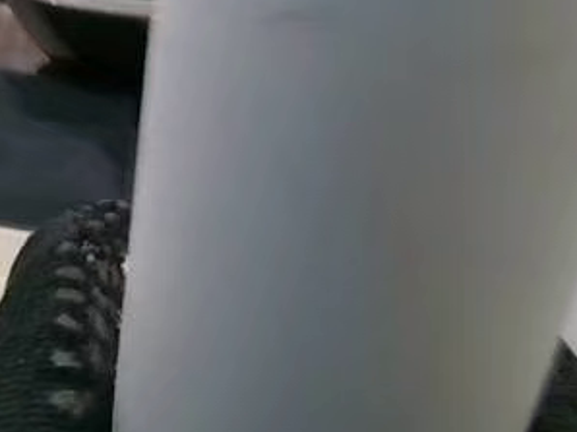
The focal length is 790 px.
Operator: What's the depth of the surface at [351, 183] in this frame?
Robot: Around 57 millimetres
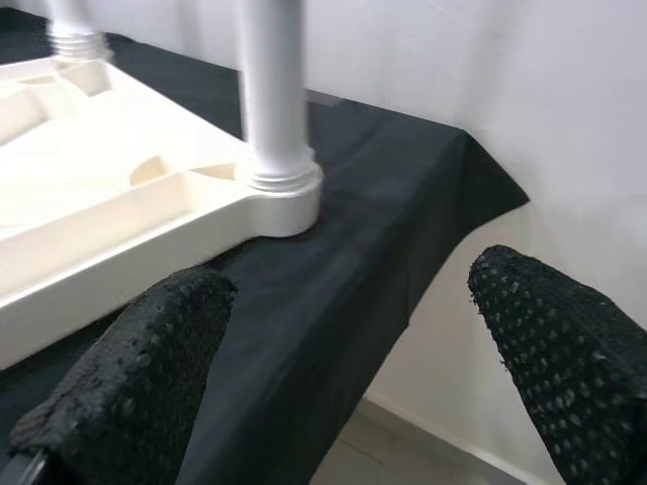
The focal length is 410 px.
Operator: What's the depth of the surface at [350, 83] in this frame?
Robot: Around 486 millimetres
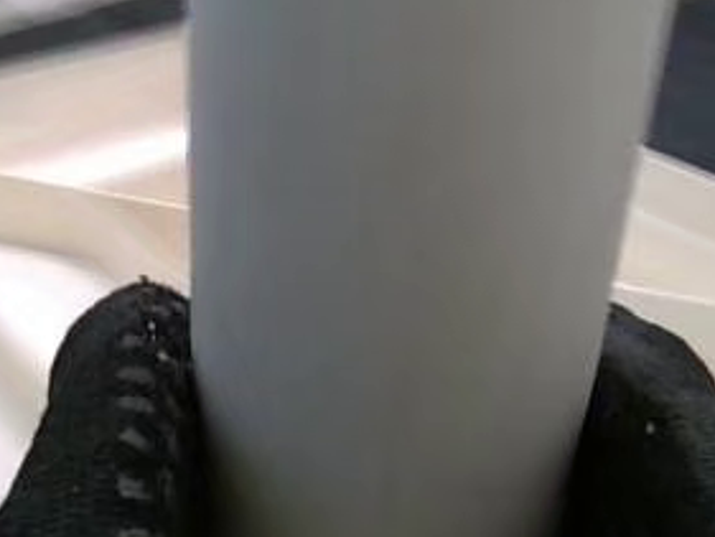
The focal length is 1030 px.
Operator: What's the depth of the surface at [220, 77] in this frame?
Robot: Around 68 millimetres
